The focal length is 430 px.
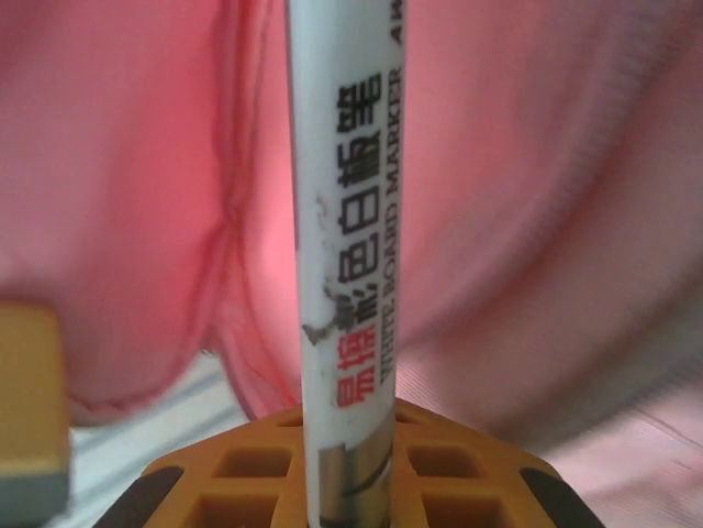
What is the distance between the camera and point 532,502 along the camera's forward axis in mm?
56

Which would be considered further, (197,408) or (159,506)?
(197,408)

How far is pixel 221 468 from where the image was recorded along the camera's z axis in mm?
67

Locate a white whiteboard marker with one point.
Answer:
(343, 220)

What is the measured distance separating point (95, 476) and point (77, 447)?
5.2cm

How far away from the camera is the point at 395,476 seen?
2.43 inches

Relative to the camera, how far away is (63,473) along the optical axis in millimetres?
83

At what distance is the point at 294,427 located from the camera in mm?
77

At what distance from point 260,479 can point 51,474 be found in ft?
0.160

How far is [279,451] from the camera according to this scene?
2.79 inches

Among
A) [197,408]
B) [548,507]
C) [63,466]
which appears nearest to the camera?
[548,507]

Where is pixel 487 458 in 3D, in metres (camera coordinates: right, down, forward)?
(0.021, 0.031, 0.067)

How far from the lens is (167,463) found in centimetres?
6.5

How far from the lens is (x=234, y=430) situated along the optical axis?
7.5 cm

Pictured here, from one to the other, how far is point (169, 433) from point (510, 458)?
2.472ft

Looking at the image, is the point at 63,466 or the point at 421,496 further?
the point at 63,466

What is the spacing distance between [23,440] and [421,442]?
7.1 cm

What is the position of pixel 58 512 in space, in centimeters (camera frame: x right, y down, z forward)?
(-5.9, 5.0, 8.6)
